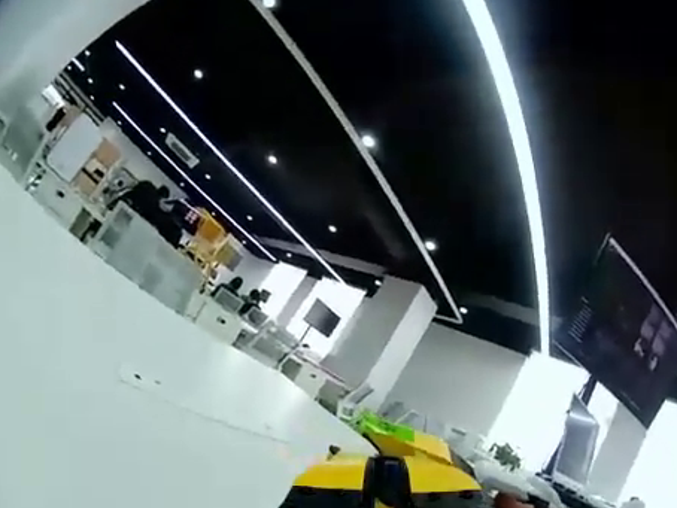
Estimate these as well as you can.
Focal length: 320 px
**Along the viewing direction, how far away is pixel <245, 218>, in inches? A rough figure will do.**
244 inches.

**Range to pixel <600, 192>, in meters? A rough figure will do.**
1.79 meters.

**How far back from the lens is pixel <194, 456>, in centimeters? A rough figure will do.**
22 centimeters.

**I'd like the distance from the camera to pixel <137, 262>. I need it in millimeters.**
1170 millimeters.

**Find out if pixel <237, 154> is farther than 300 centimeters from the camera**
Yep.

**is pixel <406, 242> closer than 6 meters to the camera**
Yep.

